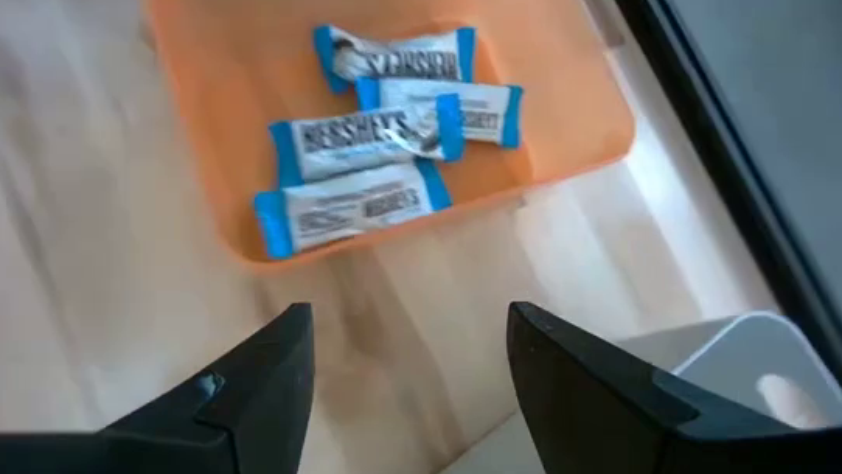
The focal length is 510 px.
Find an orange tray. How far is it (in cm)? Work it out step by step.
Position in the image: (235, 16)
Edges: (188, 131), (580, 0)
Apparent span = √((580 - 188)² + (131 - 0)²) = 413 px
True span ≈ 19.4 cm
Distance from the camera = focal length · true span / apparent span = 510 · 19.4 / 413 = 24.0 cm
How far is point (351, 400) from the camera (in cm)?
23.4
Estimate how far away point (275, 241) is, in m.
0.229
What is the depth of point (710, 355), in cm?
23.6
